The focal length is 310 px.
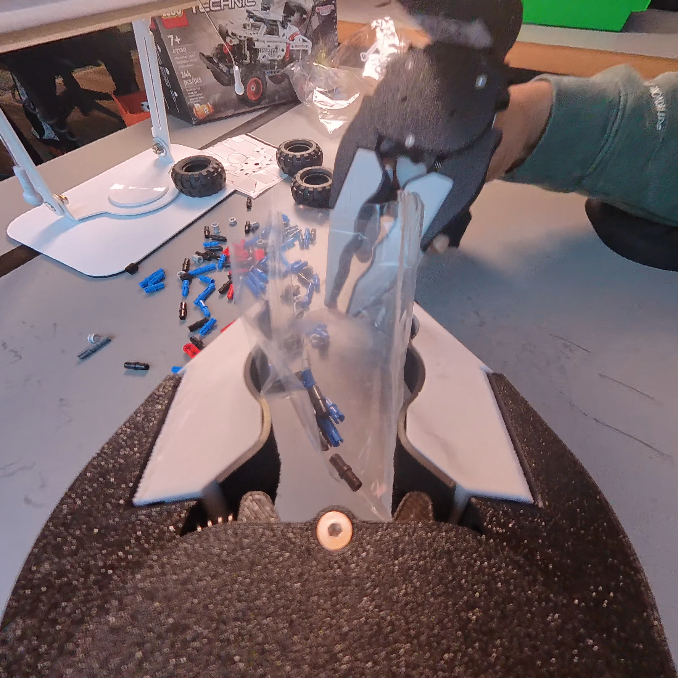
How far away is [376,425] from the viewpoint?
0.10 meters

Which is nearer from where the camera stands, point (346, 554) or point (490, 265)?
point (346, 554)

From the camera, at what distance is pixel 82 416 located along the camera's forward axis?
8.04 inches

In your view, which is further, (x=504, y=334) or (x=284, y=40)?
(x=284, y=40)

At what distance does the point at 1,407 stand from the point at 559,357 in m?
0.39

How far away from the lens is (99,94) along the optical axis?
1.86 m

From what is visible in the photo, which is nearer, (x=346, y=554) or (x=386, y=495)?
(x=346, y=554)

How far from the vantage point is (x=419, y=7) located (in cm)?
12.7

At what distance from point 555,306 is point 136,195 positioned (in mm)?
428

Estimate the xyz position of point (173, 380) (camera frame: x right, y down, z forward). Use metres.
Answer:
(-0.047, 0.012, 0.089)

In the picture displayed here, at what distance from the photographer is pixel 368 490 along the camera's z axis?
172 millimetres

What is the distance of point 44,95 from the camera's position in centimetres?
136.1

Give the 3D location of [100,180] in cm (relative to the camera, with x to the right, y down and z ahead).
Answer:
(-28.4, -18.8, 37.0)

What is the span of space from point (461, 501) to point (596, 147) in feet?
0.95

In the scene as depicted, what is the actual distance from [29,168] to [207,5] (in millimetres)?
319

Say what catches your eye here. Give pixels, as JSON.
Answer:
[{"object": "clear plastic bag", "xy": [346, 367]}]

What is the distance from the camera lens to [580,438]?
0.19m

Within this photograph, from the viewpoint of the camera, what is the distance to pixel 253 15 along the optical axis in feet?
1.37
